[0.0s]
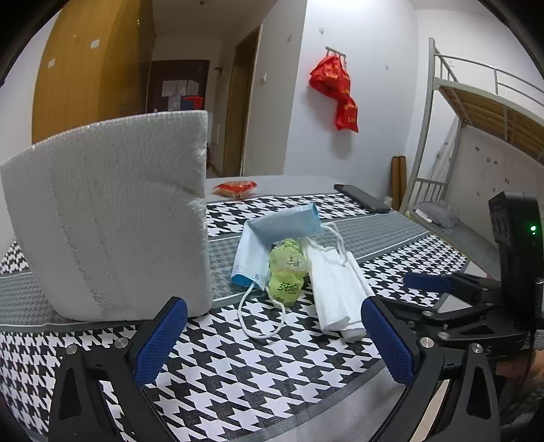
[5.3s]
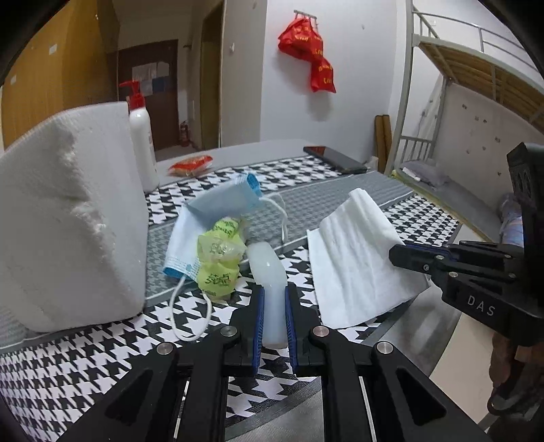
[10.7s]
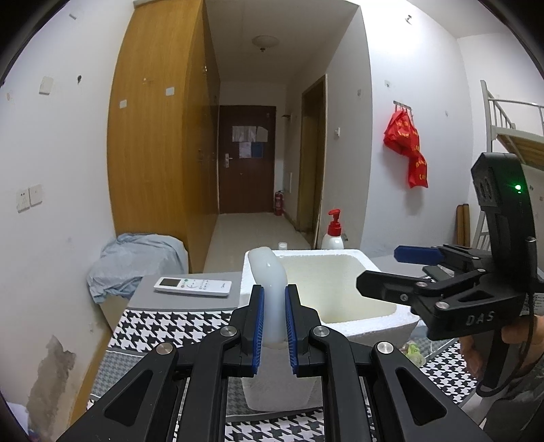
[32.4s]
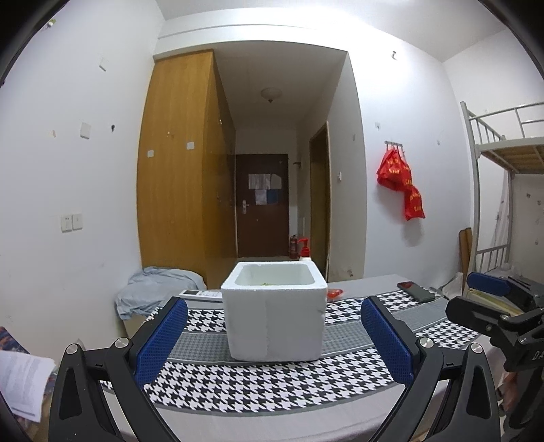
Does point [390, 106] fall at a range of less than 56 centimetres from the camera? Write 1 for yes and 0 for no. 0
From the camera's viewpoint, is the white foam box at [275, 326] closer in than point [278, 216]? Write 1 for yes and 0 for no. 1
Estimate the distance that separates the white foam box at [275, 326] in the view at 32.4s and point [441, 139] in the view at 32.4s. approx 239.6 centimetres
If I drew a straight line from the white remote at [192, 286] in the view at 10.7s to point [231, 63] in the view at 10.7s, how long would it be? Just about 327.2 centimetres.
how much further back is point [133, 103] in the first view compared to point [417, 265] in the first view Close to 137.4 centimetres.
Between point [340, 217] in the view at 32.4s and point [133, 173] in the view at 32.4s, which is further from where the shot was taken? It's point [340, 217] in the view at 32.4s.
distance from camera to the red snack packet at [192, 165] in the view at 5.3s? Somewhere near 34.9 centimetres.
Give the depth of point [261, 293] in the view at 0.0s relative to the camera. That's 20.7 centimetres.
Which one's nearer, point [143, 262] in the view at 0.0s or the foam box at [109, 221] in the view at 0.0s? The foam box at [109, 221] in the view at 0.0s.
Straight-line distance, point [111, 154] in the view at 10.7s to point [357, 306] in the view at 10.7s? Somewhere around 159.8 centimetres.
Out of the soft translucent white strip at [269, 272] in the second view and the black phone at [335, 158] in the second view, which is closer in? That's the soft translucent white strip.
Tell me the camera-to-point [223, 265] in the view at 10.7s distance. Somewhere near 210.6 centimetres.
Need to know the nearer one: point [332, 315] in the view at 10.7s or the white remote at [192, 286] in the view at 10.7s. Point [332, 315] in the view at 10.7s is closest.
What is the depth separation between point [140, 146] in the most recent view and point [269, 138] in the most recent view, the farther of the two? Approximately 250.1 centimetres.
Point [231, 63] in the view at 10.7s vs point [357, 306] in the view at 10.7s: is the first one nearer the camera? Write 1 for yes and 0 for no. 0
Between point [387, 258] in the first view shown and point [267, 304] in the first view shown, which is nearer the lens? Point [267, 304] in the first view shown is closest.
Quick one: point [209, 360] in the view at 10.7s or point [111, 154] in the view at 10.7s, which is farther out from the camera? Probably point [111, 154] in the view at 10.7s.
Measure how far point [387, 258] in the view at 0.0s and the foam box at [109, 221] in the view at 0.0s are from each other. 33.8 centimetres
